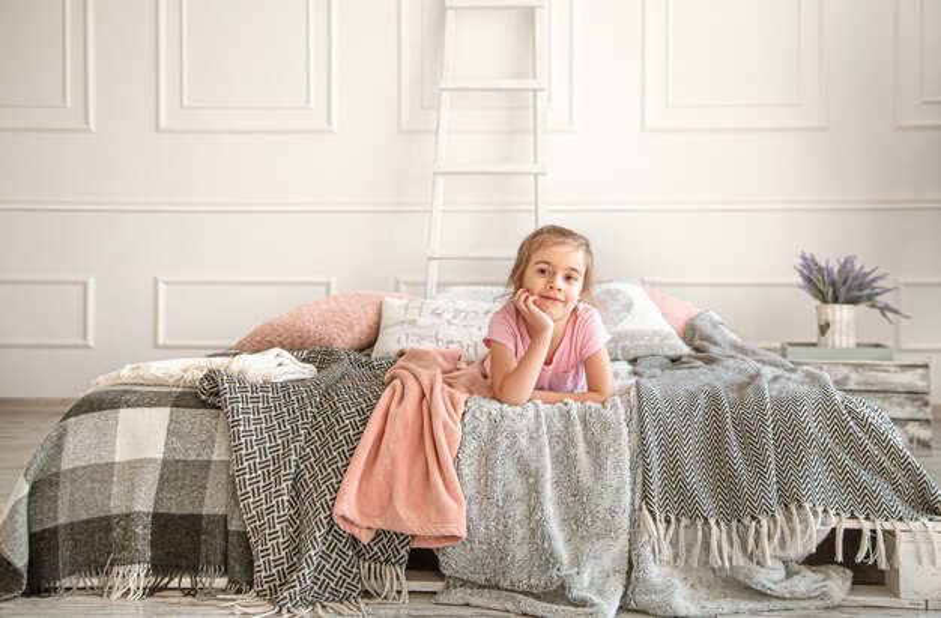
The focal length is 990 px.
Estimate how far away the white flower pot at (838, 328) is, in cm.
324.6
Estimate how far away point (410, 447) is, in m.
1.82
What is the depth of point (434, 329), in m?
2.86
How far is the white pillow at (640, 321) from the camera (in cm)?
289.3
